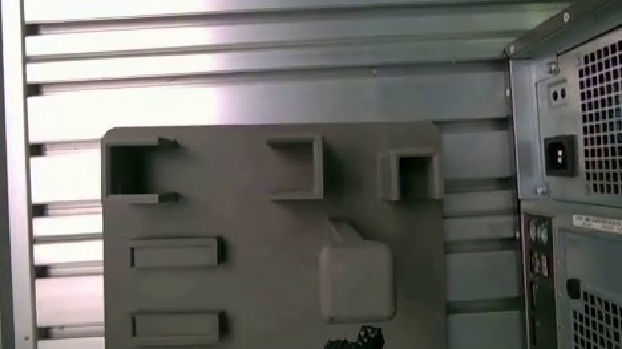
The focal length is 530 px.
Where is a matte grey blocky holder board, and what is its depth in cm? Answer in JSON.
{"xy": [263, 240], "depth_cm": 33.5}
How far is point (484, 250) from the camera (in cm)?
34.7
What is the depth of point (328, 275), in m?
0.20
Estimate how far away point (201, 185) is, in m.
0.34
